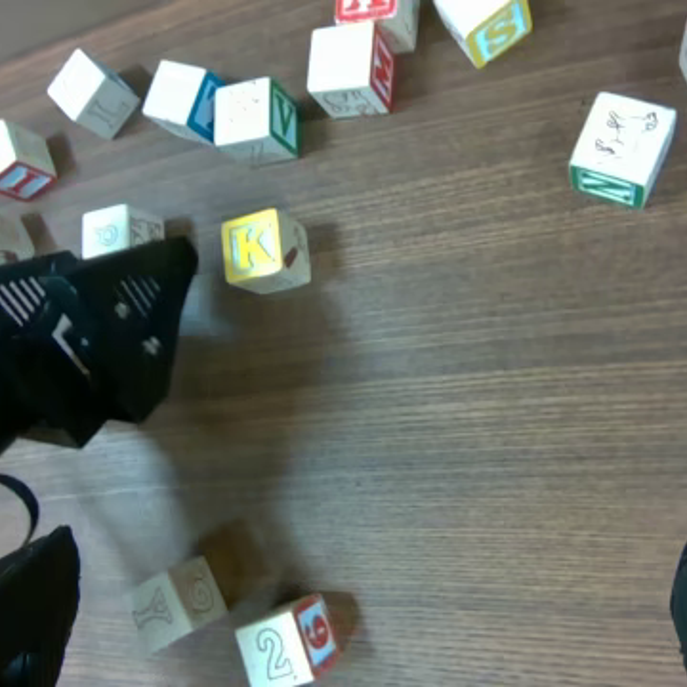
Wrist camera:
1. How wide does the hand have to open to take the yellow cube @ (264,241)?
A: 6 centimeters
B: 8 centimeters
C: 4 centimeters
C: 4 centimeters
